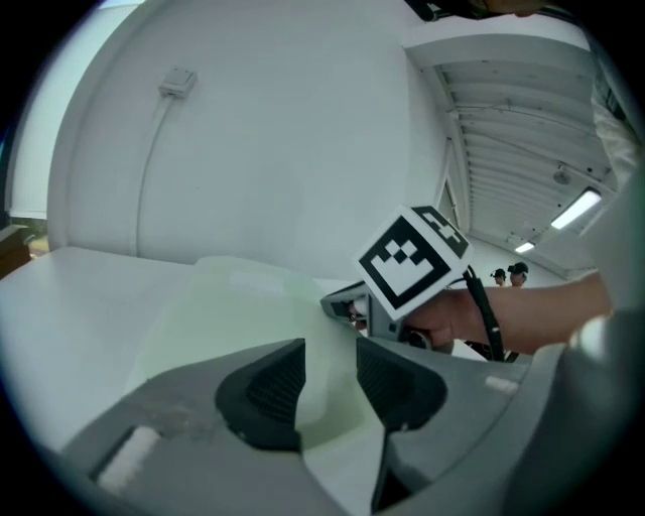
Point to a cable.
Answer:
[153,135]

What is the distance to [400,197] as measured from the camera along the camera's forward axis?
2.980 feet

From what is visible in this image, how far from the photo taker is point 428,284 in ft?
0.29

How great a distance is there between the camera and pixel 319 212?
1.985ft

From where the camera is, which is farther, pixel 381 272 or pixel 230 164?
pixel 230 164

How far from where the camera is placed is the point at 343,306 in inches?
7.12

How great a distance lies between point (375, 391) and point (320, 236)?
61.1 centimetres

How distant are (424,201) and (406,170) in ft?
1.57

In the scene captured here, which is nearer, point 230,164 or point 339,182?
point 230,164

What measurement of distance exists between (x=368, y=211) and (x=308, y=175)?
0.39 meters

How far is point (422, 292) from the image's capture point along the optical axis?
0.300ft

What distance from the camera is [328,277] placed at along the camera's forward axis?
0.77 meters

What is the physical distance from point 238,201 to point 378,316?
19.41 inches

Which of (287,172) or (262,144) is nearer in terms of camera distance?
(262,144)

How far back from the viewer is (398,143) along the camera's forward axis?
717 millimetres

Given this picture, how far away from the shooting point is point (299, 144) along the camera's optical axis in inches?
17.78

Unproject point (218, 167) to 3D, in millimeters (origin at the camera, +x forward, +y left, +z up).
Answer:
(346, 315, 276)

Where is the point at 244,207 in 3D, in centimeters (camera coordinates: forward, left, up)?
(43.4, 26.0, 17.6)

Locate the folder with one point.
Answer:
(233, 301)
